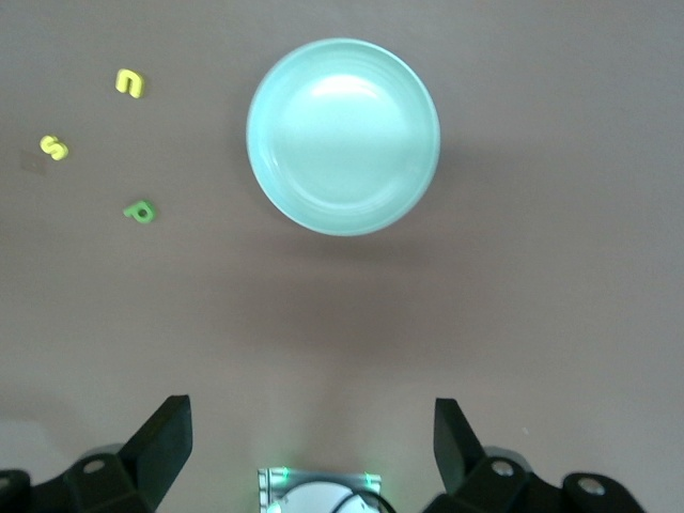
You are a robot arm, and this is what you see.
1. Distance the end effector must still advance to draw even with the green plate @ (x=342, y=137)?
303 mm
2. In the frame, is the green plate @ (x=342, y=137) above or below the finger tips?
Above
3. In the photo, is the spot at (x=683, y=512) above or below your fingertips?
Below
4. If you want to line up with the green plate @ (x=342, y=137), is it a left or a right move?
Right
